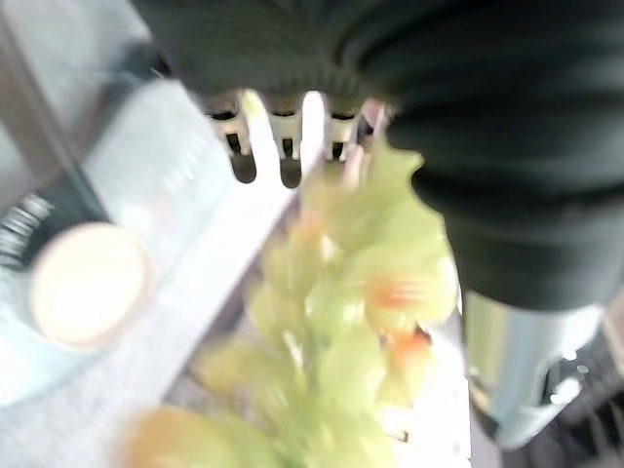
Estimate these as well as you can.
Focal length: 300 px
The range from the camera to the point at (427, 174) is 0.064 metres.
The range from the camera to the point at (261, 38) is 0.062 metres.
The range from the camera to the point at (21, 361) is 0.415 metres.
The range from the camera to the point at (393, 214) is 0.113 metres.
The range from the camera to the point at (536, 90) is 0.042 metres.
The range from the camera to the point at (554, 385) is 0.083 metres.
